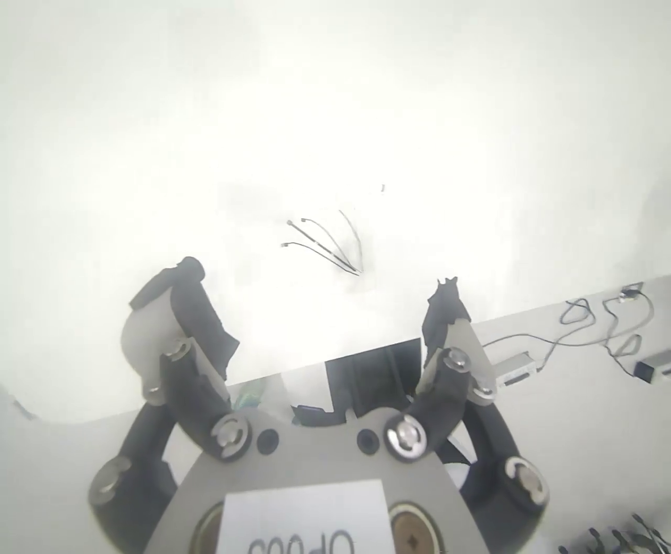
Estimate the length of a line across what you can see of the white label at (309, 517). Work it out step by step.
Actual span ~ 3.4 cm
Edge pixels: (222, 517), (388, 517)
Span in pixels = 388 - 222 = 166 px
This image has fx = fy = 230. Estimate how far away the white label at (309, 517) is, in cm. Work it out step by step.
Distance = focal length * actual span / span in pixels = 230 * 3.4 / 166 = 4.7 cm
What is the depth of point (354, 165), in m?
0.244
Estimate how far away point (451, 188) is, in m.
0.266
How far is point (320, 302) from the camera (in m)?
0.293
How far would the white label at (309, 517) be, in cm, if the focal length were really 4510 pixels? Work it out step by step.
Distance = focal length * actual span / span in pixels = 4510 * 3.4 / 166 = 92.4 cm
